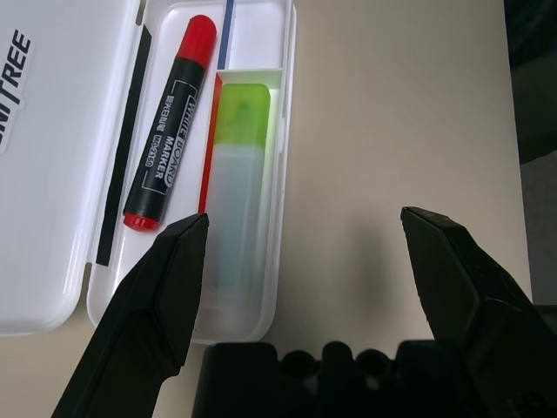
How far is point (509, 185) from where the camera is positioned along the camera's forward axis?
16.5 centimetres

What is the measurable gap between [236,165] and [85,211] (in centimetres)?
7.7

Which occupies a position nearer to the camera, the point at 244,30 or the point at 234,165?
the point at 234,165

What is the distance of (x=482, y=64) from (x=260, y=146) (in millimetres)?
128

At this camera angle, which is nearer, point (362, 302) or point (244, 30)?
point (362, 302)

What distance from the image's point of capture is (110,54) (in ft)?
0.605

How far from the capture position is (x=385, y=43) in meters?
0.193

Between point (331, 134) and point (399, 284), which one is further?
point (331, 134)

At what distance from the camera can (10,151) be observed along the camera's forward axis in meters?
0.143

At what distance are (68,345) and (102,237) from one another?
5.4cm

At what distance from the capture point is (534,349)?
64 millimetres

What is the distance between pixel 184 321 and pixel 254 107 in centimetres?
11.7

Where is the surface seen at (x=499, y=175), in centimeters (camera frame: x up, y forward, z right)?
(1.7, 16.7, 10.8)

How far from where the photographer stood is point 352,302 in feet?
0.520

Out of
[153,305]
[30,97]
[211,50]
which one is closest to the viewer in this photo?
[153,305]

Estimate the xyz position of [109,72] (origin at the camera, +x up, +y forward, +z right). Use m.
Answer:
(0.074, 0.183, -0.091)

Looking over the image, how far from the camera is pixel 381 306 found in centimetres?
15.7

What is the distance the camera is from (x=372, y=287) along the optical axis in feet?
0.522

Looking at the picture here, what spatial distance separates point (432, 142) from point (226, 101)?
10.8 cm

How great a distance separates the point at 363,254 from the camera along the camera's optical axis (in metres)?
0.164

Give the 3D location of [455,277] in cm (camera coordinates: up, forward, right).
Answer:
(-1.6, 8.4, 4.4)

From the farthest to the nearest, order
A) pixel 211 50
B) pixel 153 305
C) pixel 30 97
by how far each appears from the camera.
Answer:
pixel 211 50 → pixel 30 97 → pixel 153 305

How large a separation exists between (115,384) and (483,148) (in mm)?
182
